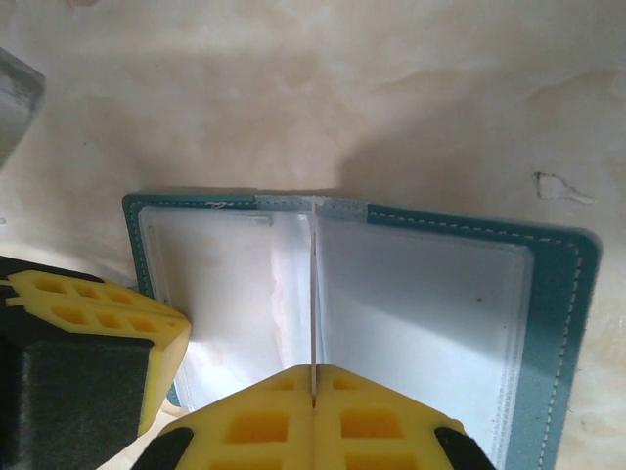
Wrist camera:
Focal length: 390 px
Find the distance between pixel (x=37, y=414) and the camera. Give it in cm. Around 9.6 cm.
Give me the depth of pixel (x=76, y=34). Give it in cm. It's 13.7 cm away.
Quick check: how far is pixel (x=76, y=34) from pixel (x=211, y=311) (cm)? Approximately 11.3 cm.
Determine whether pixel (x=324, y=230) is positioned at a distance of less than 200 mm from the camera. yes
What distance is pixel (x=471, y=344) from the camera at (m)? About 0.127 m from the camera.
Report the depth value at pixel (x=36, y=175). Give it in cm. About 16.7 cm.
